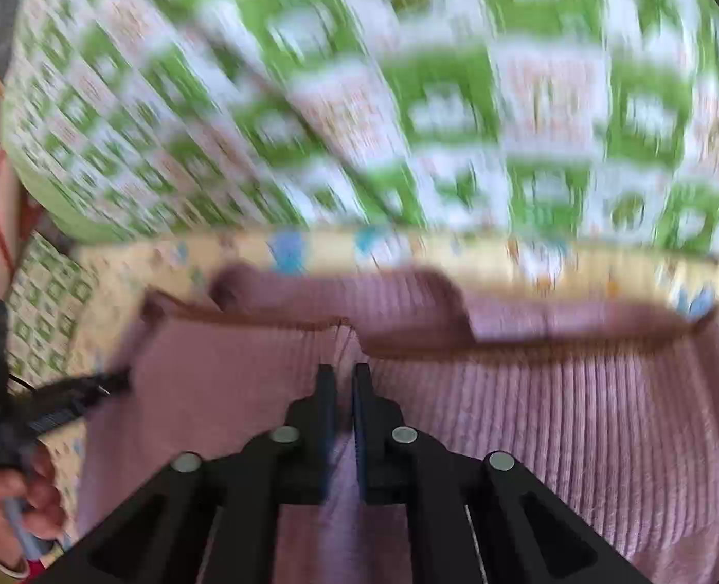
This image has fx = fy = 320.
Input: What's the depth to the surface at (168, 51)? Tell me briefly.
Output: Roughly 9.9 centimetres.
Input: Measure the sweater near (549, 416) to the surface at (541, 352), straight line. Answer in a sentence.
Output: I'd say 2.6 centimetres.
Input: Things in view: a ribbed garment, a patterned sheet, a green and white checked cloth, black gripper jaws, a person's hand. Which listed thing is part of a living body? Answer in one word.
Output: Hand
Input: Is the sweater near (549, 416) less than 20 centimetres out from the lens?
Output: Yes.
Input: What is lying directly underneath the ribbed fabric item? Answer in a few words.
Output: A pale yellow patterned sheet
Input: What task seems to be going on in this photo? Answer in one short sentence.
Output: A piece of clothing is being handled with grippers, perhaps to fold or straighten it.
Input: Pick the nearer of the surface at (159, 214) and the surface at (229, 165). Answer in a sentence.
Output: The surface at (229, 165) is closer to the camera.
